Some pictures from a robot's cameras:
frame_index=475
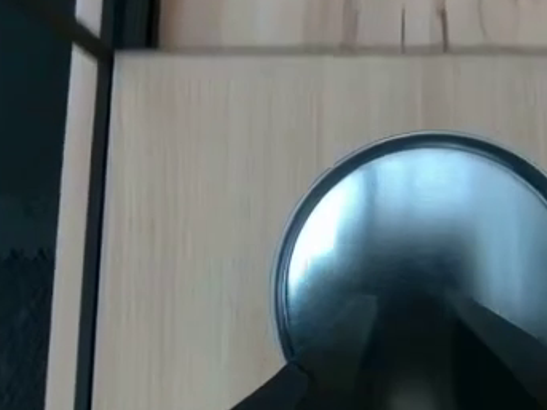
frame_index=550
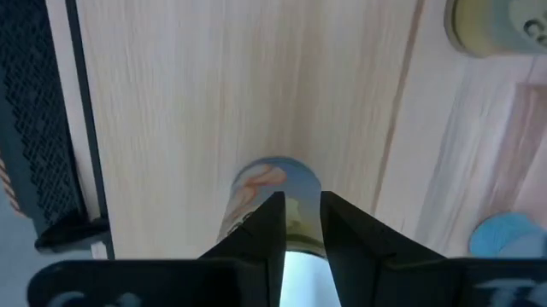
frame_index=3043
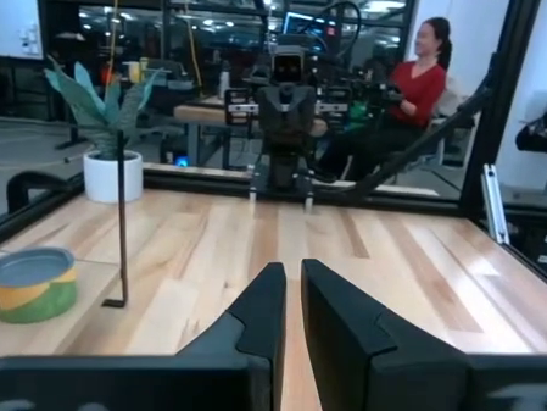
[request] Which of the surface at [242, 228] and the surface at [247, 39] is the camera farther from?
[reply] the surface at [247, 39]
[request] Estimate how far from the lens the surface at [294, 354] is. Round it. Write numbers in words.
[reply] thirty-six centimetres
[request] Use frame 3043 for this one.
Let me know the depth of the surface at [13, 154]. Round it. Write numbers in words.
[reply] three hundred seventy-seven centimetres
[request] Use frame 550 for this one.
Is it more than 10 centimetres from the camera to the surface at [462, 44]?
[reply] yes
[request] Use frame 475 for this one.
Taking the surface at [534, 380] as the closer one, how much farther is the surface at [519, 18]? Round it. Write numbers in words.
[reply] nineteen centimetres
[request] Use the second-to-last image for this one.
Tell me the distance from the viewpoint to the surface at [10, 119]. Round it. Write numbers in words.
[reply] fifty centimetres
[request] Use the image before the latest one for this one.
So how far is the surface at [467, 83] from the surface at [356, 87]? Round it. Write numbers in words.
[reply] eleven centimetres
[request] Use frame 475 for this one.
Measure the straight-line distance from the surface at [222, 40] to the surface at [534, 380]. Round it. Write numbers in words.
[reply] twenty-five centimetres
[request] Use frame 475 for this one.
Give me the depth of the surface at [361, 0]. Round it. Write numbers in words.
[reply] twenty-seven centimetres
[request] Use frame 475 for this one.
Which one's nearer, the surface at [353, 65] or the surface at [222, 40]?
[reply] the surface at [353, 65]
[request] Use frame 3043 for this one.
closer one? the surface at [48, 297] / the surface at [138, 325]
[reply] the surface at [48, 297]
